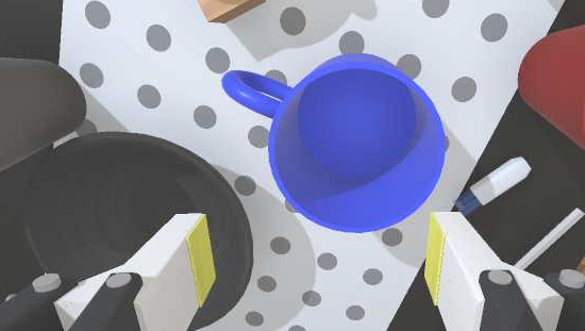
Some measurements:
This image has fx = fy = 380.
Prompt: distance from camera to the spot at (307, 129)?
Response: 26.7 cm

Prompt: Depth estimate for the bowl at (128, 204), please.
Response: 30.8 cm

Prompt: Tell me how far into the scene the spot at (400, 275) sits, measured from the camera.
Response: 29.7 cm

Prompt: So how far away from us is the plug at (492, 185) in this picture?
Response: 25.1 cm

Prompt: Between the mug at (348, 141) and the spot at (365, 200), which is nearer the lens?
Response: the spot at (365, 200)

Prompt: Is the spot at (21, 78) farther from the camera than the spot at (86, 252), or is it the other way around?
Response: the spot at (86, 252)

